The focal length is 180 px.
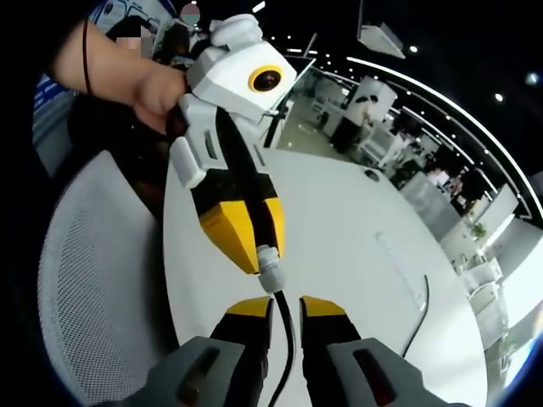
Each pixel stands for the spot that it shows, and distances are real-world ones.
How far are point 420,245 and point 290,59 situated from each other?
95.9 cm

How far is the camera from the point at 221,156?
0.111 m

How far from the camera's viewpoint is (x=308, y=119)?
421.0cm

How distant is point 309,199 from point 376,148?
97.76 inches

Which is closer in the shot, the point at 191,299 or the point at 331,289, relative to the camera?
the point at 191,299

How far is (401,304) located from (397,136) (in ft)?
8.806

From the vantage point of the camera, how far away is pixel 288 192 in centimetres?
50.6

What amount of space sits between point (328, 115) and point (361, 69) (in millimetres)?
2064

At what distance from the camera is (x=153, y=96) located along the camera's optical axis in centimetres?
10.1

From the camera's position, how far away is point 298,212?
462 millimetres

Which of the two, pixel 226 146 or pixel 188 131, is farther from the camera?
pixel 226 146

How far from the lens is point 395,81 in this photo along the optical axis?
10.055ft

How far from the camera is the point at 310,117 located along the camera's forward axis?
4191 millimetres

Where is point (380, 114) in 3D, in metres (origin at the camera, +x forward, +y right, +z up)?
(3.726, 2.688, 2.563)

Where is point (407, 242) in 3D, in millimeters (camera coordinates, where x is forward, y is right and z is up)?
(575, 510, -130)

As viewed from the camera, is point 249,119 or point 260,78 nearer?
point 260,78

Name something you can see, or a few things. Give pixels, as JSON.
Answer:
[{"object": "cable gland", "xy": [267, 263]}]

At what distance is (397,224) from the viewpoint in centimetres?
64.5
